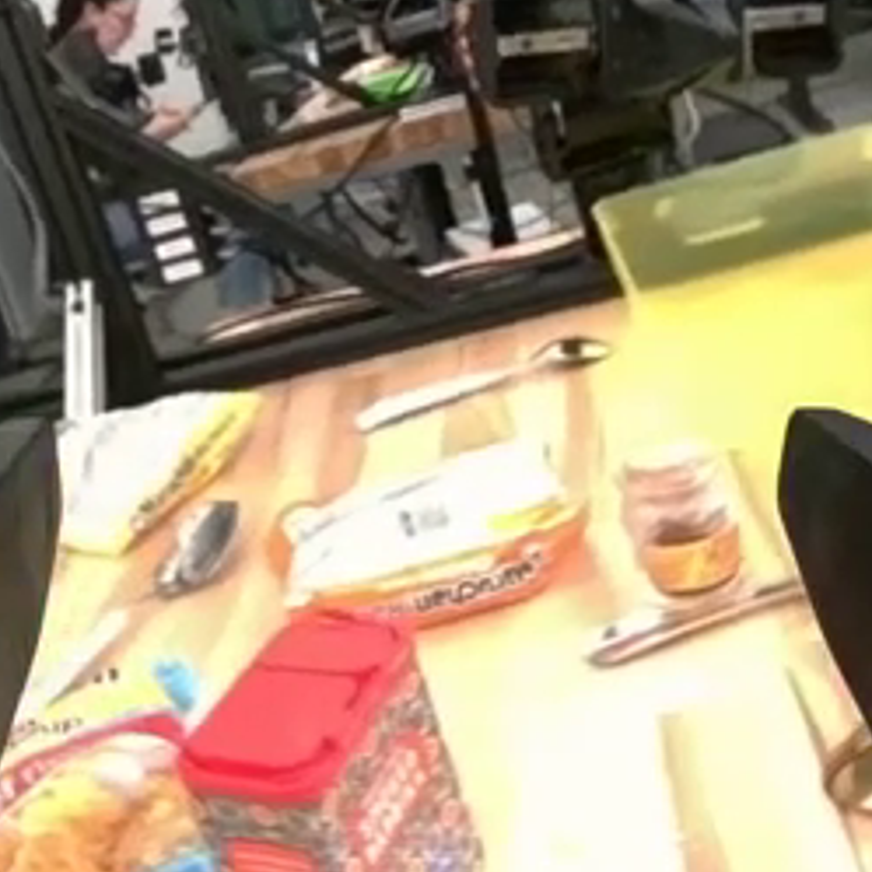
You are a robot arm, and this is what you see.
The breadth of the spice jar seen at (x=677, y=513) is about 4 cm.
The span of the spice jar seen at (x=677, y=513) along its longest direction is 5 cm.
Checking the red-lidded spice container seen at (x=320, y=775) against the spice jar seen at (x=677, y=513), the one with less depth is the red-lidded spice container.
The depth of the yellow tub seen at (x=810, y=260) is 70 cm.
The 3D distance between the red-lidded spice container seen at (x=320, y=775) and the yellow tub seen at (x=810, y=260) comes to 53 cm.
